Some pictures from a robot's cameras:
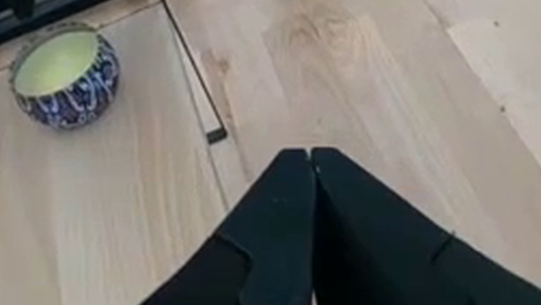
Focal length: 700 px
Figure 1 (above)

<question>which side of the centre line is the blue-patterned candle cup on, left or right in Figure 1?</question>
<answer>Left.</answer>
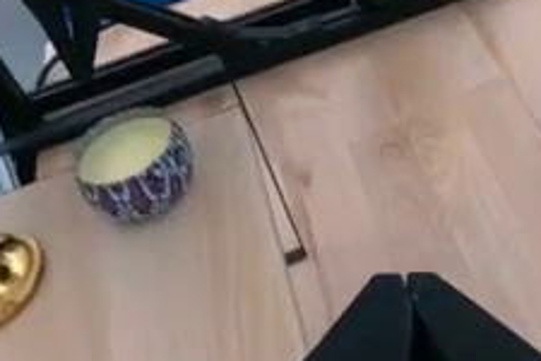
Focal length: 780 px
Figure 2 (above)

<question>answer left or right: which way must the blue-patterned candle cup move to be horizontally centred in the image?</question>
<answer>Right.</answer>
